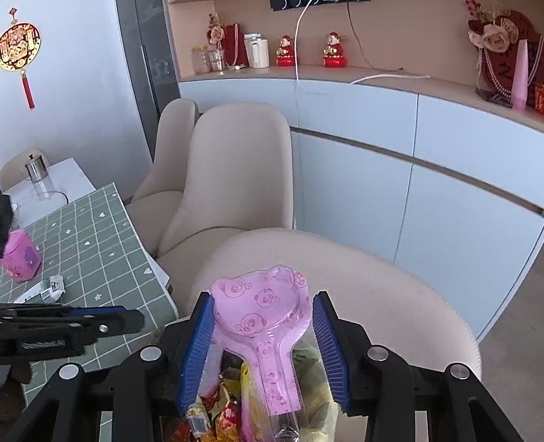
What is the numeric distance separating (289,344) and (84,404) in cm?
8.8

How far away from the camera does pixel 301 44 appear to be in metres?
1.051

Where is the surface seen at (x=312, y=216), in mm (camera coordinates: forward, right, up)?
(1106, 157, 17)

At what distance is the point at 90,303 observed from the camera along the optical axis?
380 millimetres

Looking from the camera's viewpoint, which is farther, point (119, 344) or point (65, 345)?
point (119, 344)

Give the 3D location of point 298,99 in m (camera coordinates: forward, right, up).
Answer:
(0.881, 0.091, 0.404)

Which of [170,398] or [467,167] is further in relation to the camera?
[467,167]

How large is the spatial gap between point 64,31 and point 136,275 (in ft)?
7.141

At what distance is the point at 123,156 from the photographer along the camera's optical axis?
83.40 inches

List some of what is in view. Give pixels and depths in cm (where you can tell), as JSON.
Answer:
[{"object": "white packet", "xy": [47, 288], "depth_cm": 35.8}, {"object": "pink box", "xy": [18, 261]}, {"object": "pink see-through bear-shaped plastic pack", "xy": [275, 371]}]

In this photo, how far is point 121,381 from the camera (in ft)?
0.190

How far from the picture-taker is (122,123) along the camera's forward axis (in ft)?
6.535

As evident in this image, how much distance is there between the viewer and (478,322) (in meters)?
0.717

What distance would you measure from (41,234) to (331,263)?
0.738 meters

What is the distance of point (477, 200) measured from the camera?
59.6cm

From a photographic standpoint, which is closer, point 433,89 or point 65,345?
point 65,345

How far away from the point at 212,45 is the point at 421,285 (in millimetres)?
1574

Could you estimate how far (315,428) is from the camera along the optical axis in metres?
0.197
